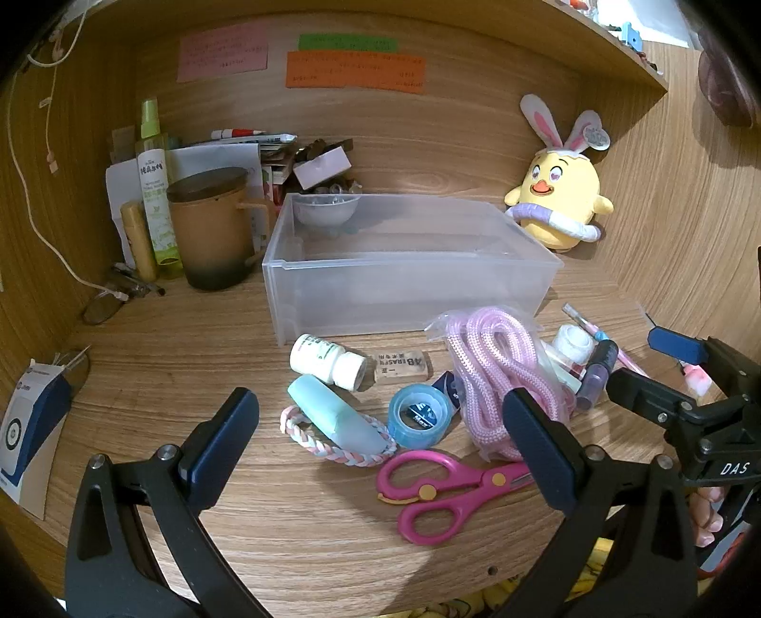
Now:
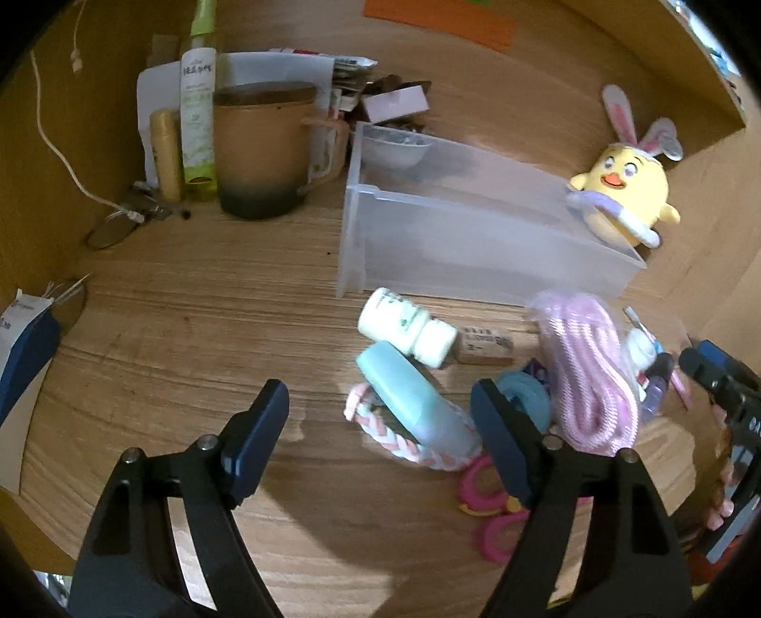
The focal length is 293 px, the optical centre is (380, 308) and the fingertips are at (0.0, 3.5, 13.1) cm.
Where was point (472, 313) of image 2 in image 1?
[394, 342]
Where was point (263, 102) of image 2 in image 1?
[204, 197]
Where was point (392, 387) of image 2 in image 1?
[314, 407]
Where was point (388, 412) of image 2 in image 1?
[315, 427]
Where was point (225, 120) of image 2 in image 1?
[178, 214]
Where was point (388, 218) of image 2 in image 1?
[309, 278]
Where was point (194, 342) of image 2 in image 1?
[177, 391]
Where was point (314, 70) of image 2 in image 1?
[244, 155]
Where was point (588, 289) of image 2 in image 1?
[507, 299]
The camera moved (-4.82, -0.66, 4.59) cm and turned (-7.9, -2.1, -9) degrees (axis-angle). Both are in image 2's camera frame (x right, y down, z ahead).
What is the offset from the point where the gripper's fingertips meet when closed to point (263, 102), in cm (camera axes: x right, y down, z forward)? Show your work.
Match in image 1: (204, 197)
Lens distortion: too large to triangulate
Estimated depth ≈ 15.8 cm
Right of the camera ≈ -8.3 cm
Down from the camera ≈ -14.6 cm
From the fingertips = (right, down, depth) − fingertips = (-8.3, -14.6, 15.8) − (0.0, 3.5, 13.1) = (-8.3, -18.1, 2.7) cm
Is that point where the fingertips would close? no
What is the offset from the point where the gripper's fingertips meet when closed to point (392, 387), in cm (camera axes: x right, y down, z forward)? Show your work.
Match in image 1: (314, 407)
Lens distortion: too large to triangulate
Estimated depth ≈ 13.5 cm
Right of the camera = (x − centre x) × depth / focal length = (392 − 380) × 13.5 / 293 = 0.6 cm
Down from the camera = (y − centre y) × depth / focal length = (387 − 308) × 13.5 / 293 = 3.6 cm
From the fingertips = (right, down, depth) − fingertips = (0.6, 3.6, 13.5) − (0.0, 3.5, 13.1) = (0.6, 0.1, 0.4) cm
Is that point where the fingertips would close? yes
